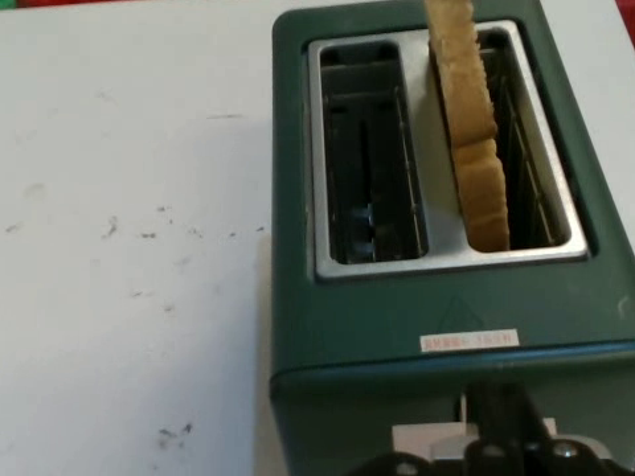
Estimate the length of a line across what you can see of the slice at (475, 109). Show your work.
Physical size ≈ 1.5 cm
Edges: (445, 115), (492, 106)
Apparent size = √((492 − 445)² + (115 − 106)²) = 48 px
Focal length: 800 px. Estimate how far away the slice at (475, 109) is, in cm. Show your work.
Distance from the camera = focal length × physical size / apparent size = 800 × 1.5 / 48 = 25.0 cm
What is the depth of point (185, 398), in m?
0.417
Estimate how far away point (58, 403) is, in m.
0.420
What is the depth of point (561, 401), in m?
0.246
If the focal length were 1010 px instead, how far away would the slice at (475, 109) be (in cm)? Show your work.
Distance from the camera = focal length × physical size / apparent size = 1010 × 1.5 / 48 = 31.6 cm
